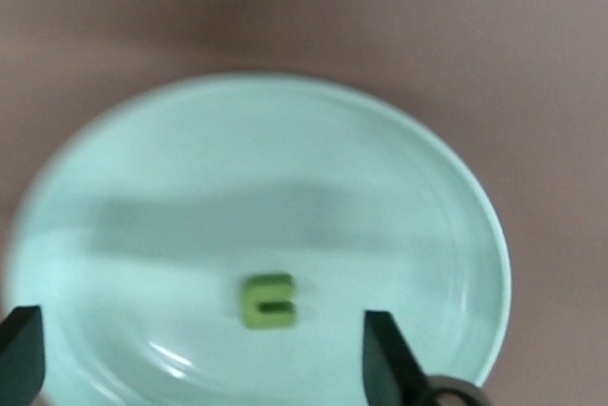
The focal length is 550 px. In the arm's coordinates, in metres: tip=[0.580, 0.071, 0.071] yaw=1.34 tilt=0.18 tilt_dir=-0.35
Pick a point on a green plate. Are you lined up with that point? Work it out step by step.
Green plate: at (222, 191)
Going straight down, the gripper lands at: (219, 219)
Gap right in the picture ≈ 0.001 m
Gap up in the picture ≈ 0.013 m
Picture right, in the arm's axes = (cos(yaw), sin(yaw)) = (cos(1.34), sin(1.34)) = (0.229, 0.973)
Picture up, in the arm's axes = (-sin(yaw), cos(yaw)) = (-0.973, 0.229)
Move = gap right × picture right + gap up × picture up = 0.001 × (0.229, 0.973) + 0.013 × (-0.973, 0.229) = (-0.012, 0.004) m
Goal = tip + move = (0.580, 0.071) + (-0.012, 0.004) = (0.568, 0.075) m
Length of the move = √((-0.012)² + 0.004²) = 0.013 m
Lined up (within 0.02 m)? 0.013 < 0.02, so yes
